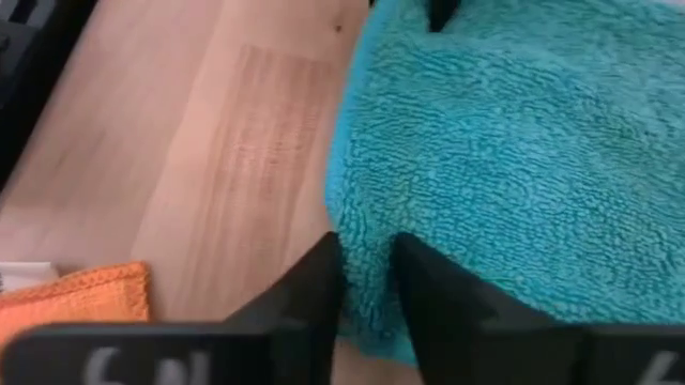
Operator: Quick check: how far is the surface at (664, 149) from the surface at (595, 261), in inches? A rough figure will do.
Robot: 2
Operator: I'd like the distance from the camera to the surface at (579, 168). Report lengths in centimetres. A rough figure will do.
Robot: 12
